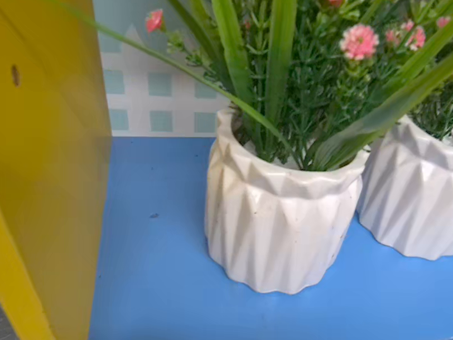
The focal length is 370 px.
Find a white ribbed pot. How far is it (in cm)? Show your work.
Pixel: (276, 212)
Opposite edges: (207, 189), (346, 231)
Size in pixels = √((346 − 207)² + (231 − 189)²) = 145 px
True size ≈ 8.0 cm
Distance = focal length × true size / size in pixels = 370 × 8.0 / 145 = 20.4 cm
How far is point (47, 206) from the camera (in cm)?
13.5
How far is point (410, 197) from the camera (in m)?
0.241
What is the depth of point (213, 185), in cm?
20.6
